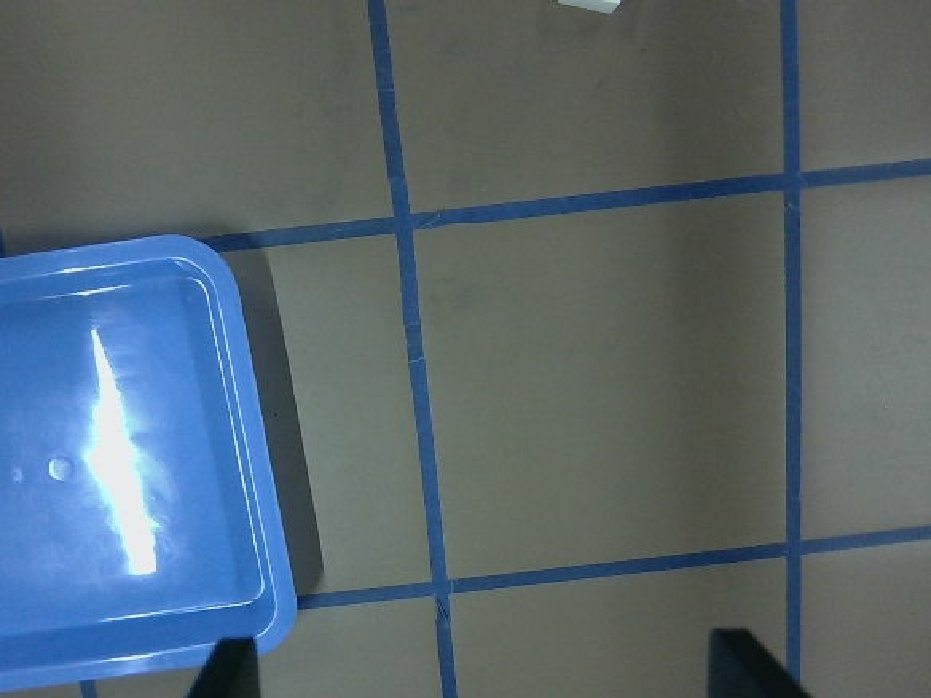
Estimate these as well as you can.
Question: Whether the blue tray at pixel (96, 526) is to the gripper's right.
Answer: No.

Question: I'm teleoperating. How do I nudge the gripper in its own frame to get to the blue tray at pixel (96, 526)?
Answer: Left: 22.5 cm, down: 7.1 cm, forward: 31.3 cm.

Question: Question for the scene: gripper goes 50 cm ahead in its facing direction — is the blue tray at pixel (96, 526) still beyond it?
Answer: No.

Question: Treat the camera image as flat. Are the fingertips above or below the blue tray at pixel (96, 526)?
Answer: Below.

